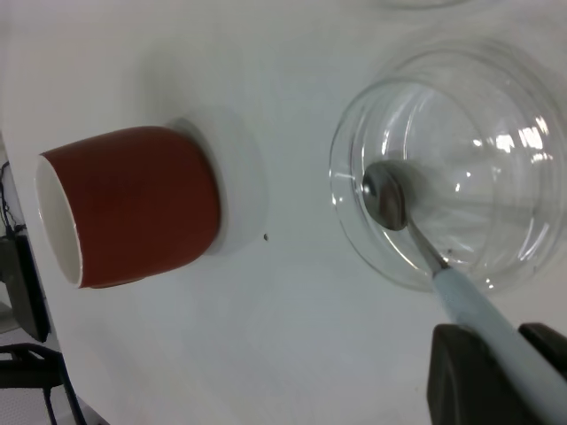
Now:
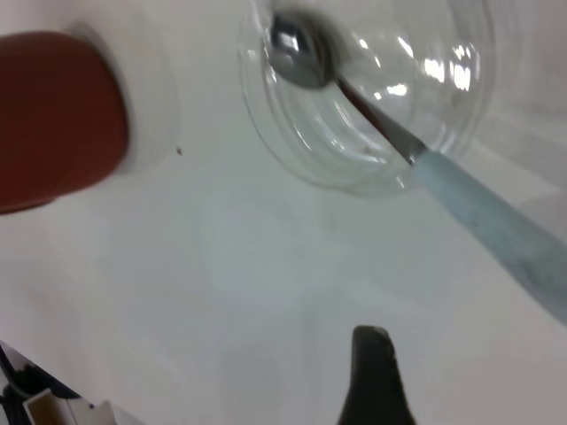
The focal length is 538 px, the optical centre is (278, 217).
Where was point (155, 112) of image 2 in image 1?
[246, 200]
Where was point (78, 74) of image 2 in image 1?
[180, 166]
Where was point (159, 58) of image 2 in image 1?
[253, 153]
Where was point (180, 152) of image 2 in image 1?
[266, 238]
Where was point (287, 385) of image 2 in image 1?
out of view
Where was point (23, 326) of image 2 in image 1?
[104, 393]
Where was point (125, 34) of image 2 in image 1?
[223, 131]
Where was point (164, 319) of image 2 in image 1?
[242, 398]
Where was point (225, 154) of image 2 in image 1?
[310, 242]
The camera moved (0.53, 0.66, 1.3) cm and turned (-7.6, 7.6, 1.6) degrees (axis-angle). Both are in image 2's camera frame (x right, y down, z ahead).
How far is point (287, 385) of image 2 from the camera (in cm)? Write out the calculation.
Same point in image 1: out of view, so can't triangulate
Depth by eye ≈ 28.8 cm
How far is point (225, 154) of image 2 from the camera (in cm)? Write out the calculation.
Same point in image 1: (310, 242)
Lens distortion: small
With the camera's turn undone = (310, 242) rotated by (7.6, -7.6, -1.6) degrees = (238, 170)
Parallax in y = 170 - 154 = 16 px
Pixels from centre = 170 - 217 = -47 px
Depth = (focal length * move down - pixels from centre * move ahead) / parallax = (538 * 0.66 - (-47) * 1.3) / 16 = (355.08 - (-61.1)) / 16 = 416.18 / 16 = 26.0 cm
